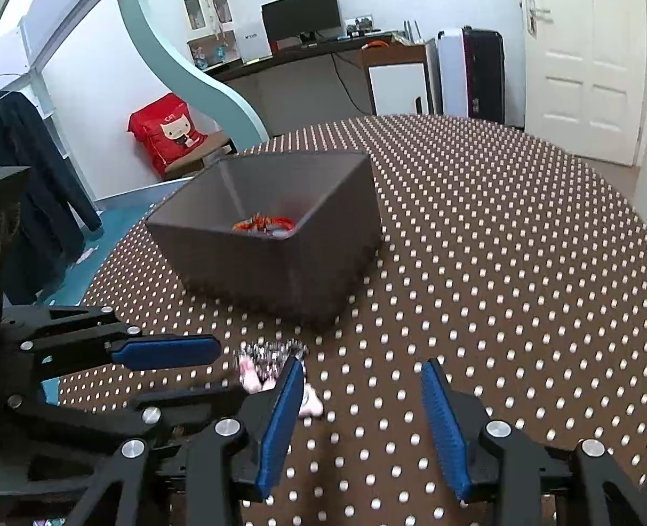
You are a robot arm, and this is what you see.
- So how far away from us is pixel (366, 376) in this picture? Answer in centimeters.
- The depth is 16.1cm.
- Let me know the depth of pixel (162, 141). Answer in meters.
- Approximately 1.636m.
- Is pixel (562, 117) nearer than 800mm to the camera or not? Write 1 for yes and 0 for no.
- 0
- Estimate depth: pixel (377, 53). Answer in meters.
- Looks like 1.299m.
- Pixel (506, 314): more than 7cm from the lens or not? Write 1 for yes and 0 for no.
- 1
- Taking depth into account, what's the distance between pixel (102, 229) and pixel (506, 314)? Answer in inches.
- About 59.8in.
